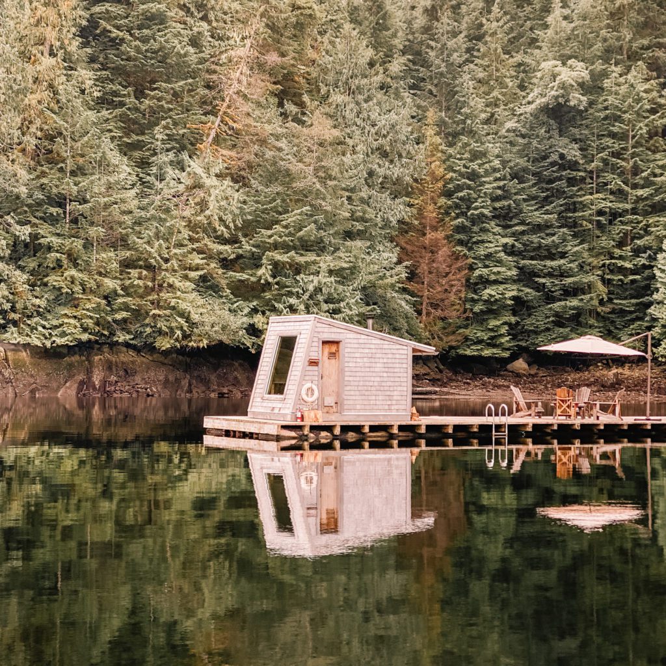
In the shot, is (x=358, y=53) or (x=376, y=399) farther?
(x=358, y=53)

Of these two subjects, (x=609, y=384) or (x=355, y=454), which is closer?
(x=355, y=454)

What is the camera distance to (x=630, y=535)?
14023mm

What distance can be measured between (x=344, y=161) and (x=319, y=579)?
116 ft

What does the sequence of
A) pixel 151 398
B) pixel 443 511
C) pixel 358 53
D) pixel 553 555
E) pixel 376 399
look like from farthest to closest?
1. pixel 358 53
2. pixel 151 398
3. pixel 376 399
4. pixel 443 511
5. pixel 553 555

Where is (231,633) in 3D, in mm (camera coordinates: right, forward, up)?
(-906, 9539, -2679)

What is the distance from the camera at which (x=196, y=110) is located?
48.5 metres

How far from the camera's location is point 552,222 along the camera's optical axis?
51.0 meters

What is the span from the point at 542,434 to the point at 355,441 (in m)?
5.07

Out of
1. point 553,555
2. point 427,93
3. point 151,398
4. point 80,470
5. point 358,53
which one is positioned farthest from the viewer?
point 427,93

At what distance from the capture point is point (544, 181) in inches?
2095

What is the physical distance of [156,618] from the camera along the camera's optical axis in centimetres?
993

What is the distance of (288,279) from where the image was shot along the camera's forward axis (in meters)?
43.2

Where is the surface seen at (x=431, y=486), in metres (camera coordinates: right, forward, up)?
(1.65, 17.92, -2.56)

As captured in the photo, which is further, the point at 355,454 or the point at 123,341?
the point at 123,341

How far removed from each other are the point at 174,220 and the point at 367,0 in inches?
891

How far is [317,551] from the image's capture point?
41.3 ft

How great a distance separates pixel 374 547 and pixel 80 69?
117 feet

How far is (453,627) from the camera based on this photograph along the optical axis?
9.90 m

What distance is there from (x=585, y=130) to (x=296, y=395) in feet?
106

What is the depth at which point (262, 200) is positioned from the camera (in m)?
44.0

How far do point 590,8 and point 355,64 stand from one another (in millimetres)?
16064

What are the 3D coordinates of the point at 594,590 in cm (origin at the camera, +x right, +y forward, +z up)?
(273, 1122, -270)
